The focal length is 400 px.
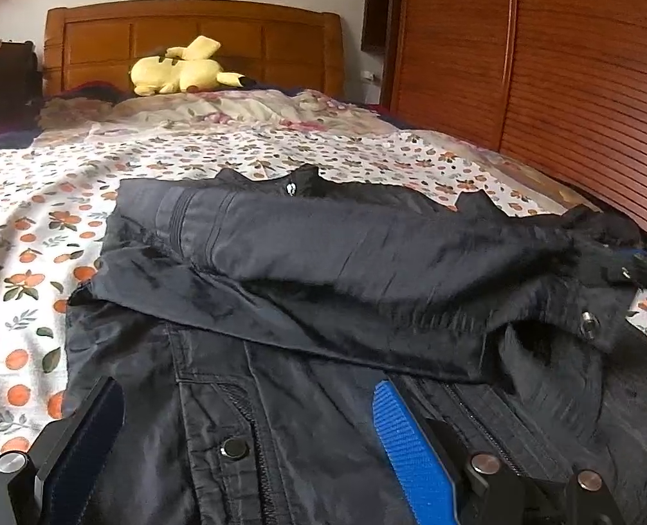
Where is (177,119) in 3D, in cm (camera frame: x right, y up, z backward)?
(-50.0, 51.5, -127.0)

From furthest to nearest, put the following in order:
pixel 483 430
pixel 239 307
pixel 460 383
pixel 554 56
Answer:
1. pixel 554 56
2. pixel 239 307
3. pixel 460 383
4. pixel 483 430

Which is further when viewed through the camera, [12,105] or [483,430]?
[12,105]

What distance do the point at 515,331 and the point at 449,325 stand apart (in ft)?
0.174

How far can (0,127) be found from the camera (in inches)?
34.91

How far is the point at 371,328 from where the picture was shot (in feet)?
0.923

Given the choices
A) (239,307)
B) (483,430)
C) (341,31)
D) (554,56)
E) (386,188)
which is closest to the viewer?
(483,430)

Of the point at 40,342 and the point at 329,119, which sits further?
the point at 329,119

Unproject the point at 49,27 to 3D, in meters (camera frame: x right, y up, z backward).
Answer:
(-1.215, 1.154, -1.286)

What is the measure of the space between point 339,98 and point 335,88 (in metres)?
0.061

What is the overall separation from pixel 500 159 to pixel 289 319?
896 mm

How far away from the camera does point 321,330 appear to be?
290 mm

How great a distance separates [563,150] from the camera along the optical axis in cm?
97.6

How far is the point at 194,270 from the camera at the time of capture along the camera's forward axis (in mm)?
345

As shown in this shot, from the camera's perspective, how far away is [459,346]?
0.878 ft

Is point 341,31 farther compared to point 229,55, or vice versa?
point 341,31

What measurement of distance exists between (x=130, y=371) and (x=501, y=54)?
140.2 cm

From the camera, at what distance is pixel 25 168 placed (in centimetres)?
69.6

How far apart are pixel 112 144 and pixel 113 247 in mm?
707

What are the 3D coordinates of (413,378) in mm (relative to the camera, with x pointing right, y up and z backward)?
(67, -82, -272)

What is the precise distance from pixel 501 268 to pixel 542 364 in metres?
0.082

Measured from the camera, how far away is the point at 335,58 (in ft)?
6.367

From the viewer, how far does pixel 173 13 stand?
1.527 metres
